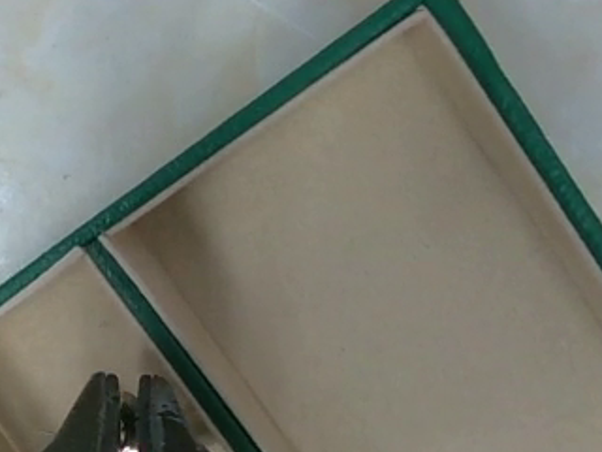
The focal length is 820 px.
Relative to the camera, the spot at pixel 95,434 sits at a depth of 10.6 centimetres.
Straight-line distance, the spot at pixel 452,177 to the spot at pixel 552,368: 3.9 centimetres.
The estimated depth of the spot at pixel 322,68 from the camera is 15.1 centimetres.
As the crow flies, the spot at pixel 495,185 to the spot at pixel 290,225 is 3.5 centimetres.
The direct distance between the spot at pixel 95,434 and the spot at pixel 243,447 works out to 4.9 centimetres.
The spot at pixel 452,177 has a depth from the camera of 15.0 centimetres.
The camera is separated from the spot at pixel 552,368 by 15.5 centimetres.
